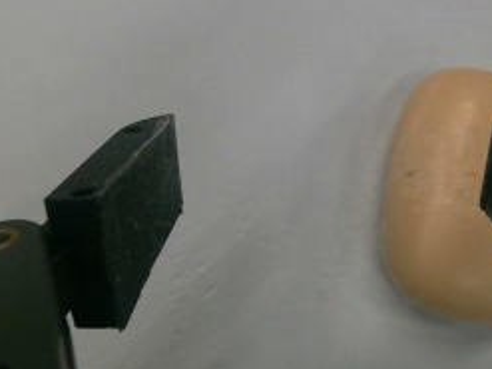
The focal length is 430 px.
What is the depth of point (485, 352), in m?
0.15
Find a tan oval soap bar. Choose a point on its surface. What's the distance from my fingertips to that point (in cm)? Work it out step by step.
Where the fingertips would meet: pixel (324, 135), depth ≈ 10.8 cm
Tan oval soap bar: pixel (459, 270), depth ≈ 13.6 cm
Forward = object depth − fingertip depth = 13.6 − 10.8 = 2.8 cm
Right of the fingertips ≈ 4.4 cm
Down from the fingertips ≈ 4.1 cm
Distance = √(forward² + right² + down²) = √(2.8² + 4.4² + 4.1²) = 6.6 cm
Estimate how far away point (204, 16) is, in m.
0.19
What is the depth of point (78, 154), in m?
0.17
